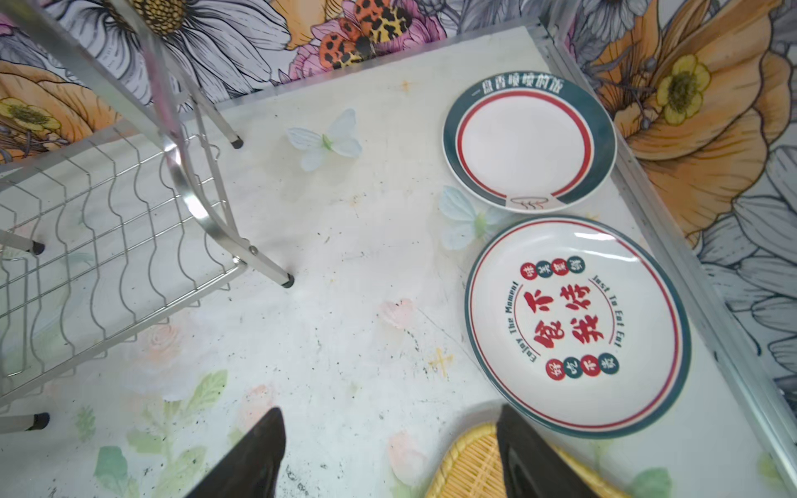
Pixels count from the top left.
If the camera turned toward the red-lettered plate at <578, 322> and badly overshot, from which edge of the view would the red-lettered plate at <578, 322> leave, left or right? Answer: Left
If the teal-rimmed plate at <530, 142> must leave the photo by the nearest side, which way does it travel, left or right? Answer: Right
If one arm comes in from the left edge of the photo and another from the right, which arm is nearer to the teal-rimmed plate at <530, 142>, right or left? Answer: Right
